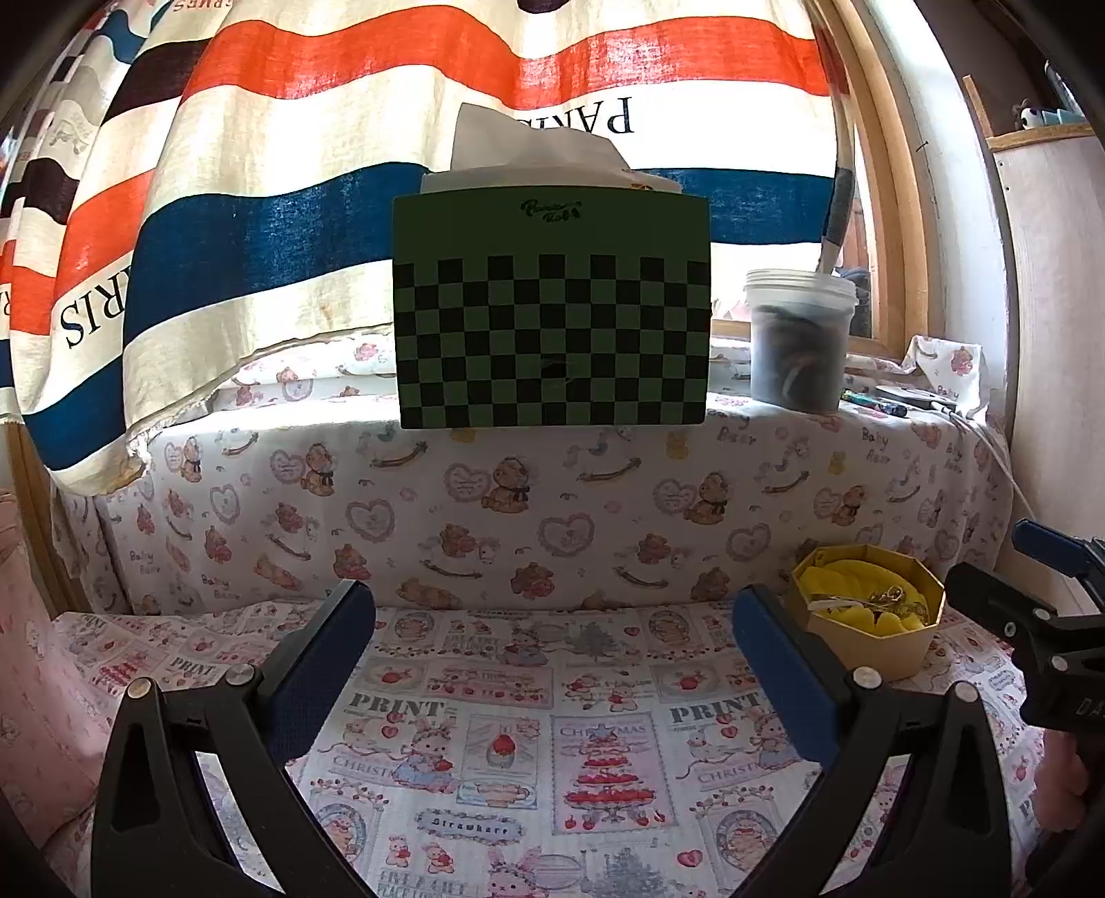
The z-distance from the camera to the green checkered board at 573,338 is twenty-two centimetres.
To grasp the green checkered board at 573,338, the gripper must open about nine centimetres.
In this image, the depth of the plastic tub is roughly twenty-five centimetres.
